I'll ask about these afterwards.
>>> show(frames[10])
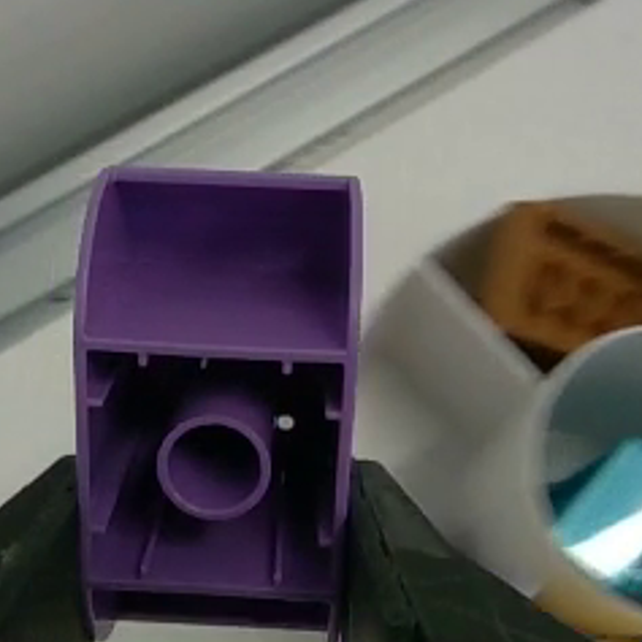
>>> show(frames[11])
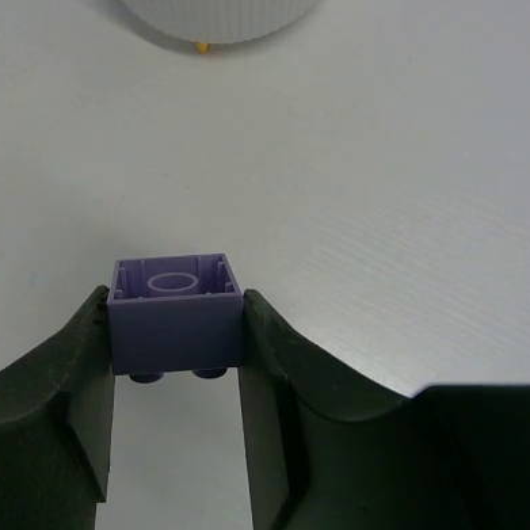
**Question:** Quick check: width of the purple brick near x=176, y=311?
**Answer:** roughly 32 mm

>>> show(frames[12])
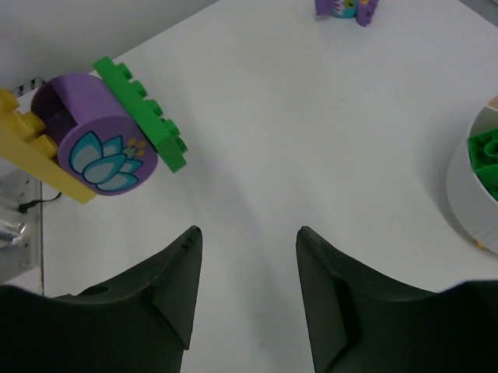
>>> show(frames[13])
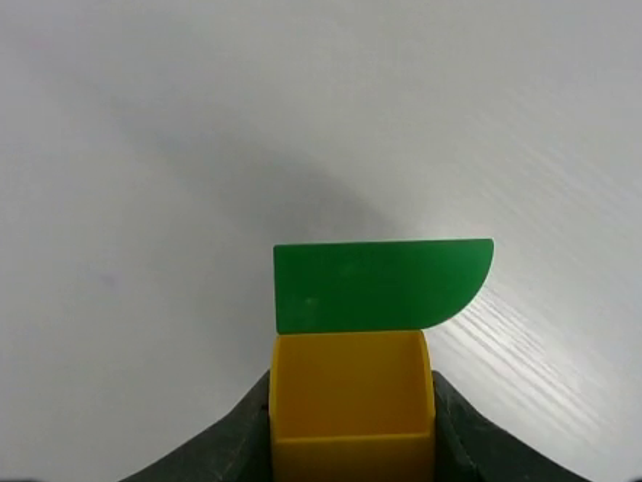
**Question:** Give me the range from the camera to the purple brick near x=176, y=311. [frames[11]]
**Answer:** roughly 124 mm

